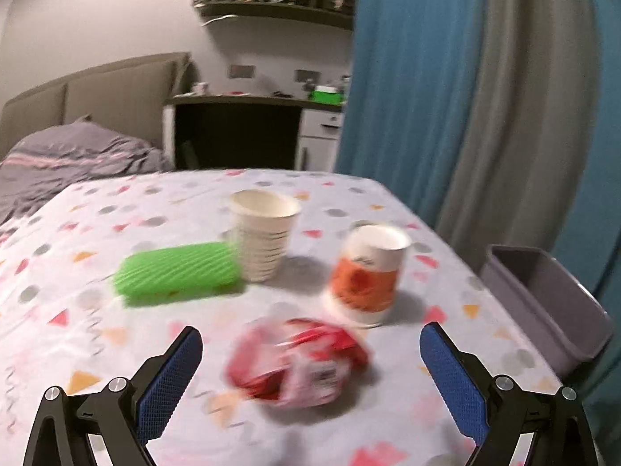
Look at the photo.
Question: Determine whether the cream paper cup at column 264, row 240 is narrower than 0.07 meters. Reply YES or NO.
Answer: YES.

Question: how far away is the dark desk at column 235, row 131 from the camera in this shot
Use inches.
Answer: Approximately 56 inches.

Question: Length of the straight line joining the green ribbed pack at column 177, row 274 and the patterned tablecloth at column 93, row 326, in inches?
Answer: Approximately 4 inches.

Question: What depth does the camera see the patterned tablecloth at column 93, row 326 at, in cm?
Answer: Approximately 18 centimeters.

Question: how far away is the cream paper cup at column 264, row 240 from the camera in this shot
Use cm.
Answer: Approximately 25 centimeters.

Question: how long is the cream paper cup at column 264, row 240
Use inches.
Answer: Approximately 4 inches.

